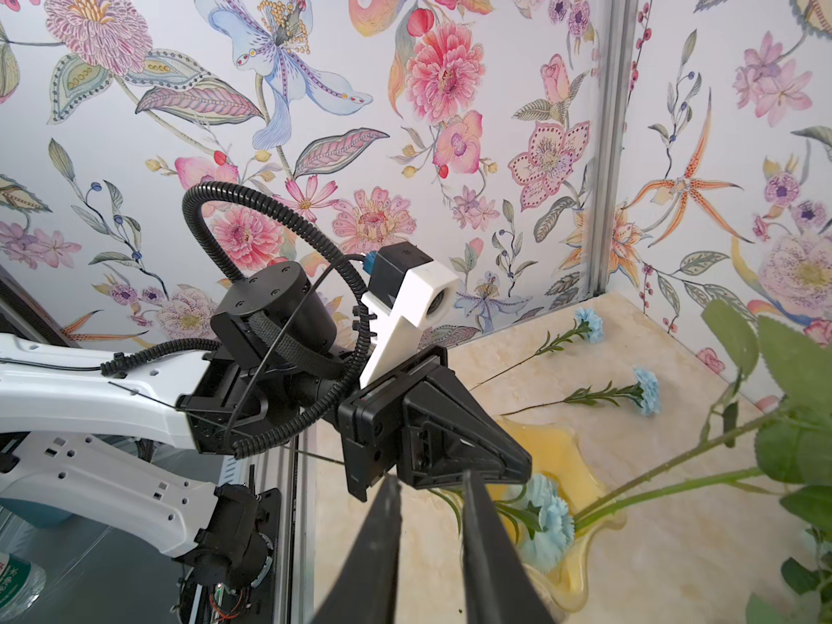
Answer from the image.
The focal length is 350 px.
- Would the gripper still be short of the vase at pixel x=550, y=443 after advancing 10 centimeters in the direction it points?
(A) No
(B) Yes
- B
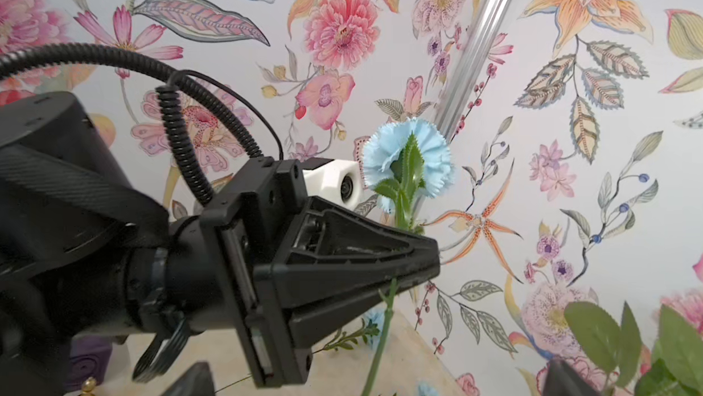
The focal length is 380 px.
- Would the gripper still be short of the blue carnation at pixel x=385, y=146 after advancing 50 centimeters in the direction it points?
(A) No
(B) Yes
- A
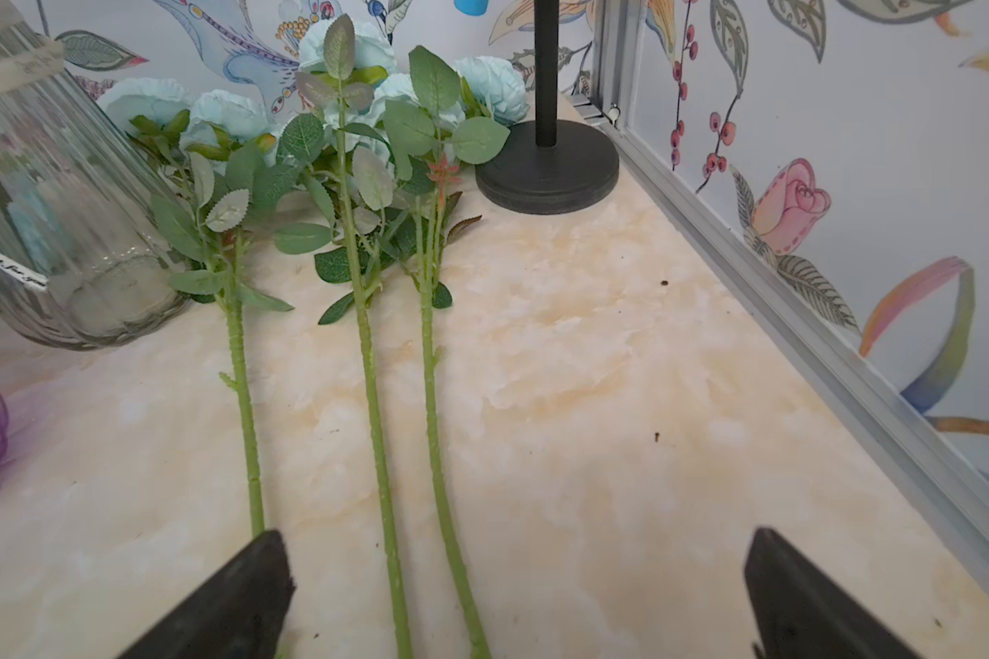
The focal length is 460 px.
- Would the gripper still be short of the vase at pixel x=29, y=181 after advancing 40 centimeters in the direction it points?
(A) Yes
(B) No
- B
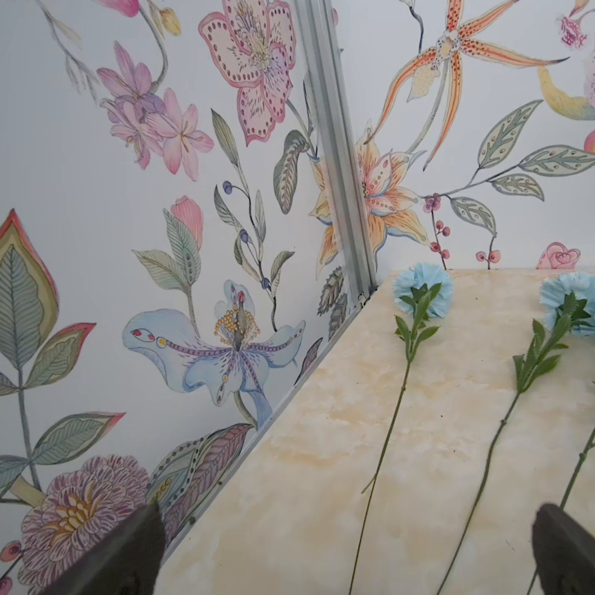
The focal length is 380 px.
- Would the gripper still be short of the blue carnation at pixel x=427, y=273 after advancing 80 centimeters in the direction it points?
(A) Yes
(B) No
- B
